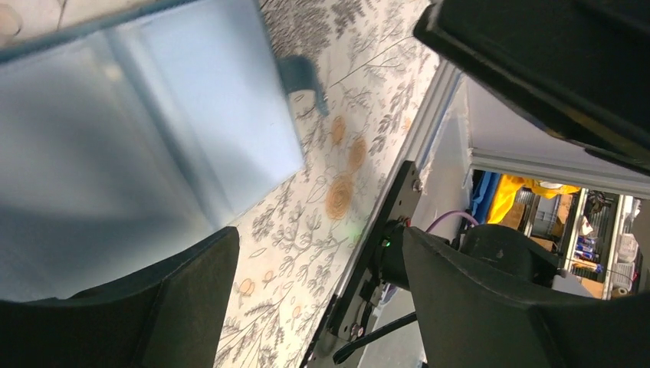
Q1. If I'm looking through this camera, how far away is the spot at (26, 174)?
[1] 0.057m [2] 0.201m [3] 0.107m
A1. 3

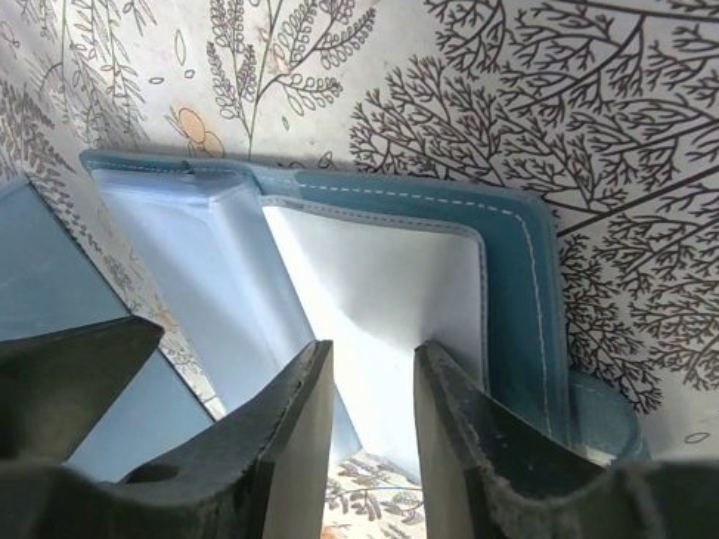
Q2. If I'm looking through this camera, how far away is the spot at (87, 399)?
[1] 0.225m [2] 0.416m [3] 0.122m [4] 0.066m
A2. 1

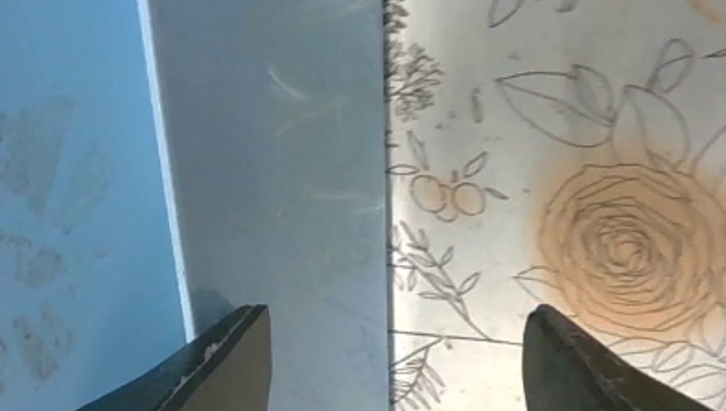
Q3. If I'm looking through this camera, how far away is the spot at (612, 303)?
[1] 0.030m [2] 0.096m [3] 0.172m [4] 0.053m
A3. 3

